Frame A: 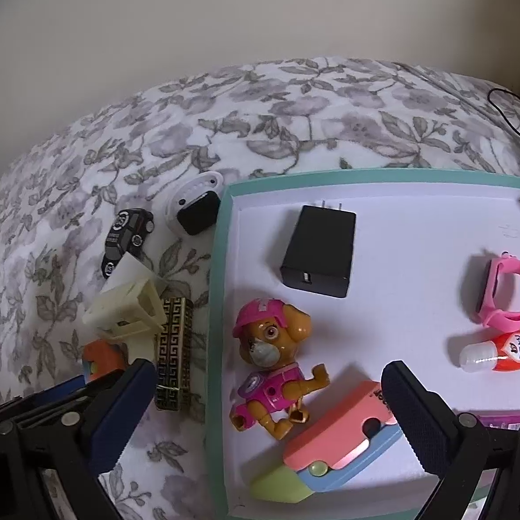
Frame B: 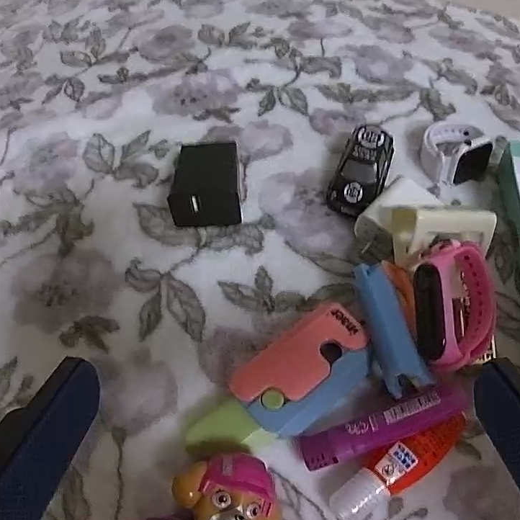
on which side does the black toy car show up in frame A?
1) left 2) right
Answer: 1
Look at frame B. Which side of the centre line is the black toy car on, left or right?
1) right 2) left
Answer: 1
